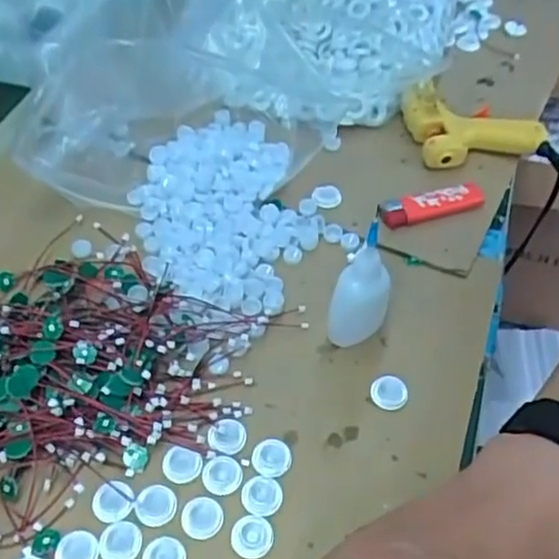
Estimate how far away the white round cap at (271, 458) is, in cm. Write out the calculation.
Edges: (251, 459), (292, 459)
True size ~ 2.4 cm
Size in the image = 292 - 251 = 41 px
Focal length ~ 670 px
Distance from the camera = focal length * true size / size in the image = 670 * 2.4 / 41 = 39.2 cm
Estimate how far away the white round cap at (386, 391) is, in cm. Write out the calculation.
Edges: (369, 393), (408, 393)
True size ~ 2.5 cm
Size in the image = 408 - 369 = 39 px
Distance from the camera = focal length * true size / size in the image = 670 * 2.5 / 39 = 42.9 cm
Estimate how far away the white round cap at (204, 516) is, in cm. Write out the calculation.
Edges: (202, 496), (202, 541)
True size ~ 2.5 cm
Size in the image = 541 - 496 = 45 px
Distance from the camera = focal length * true size / size in the image = 670 * 2.5 / 45 = 37.2 cm
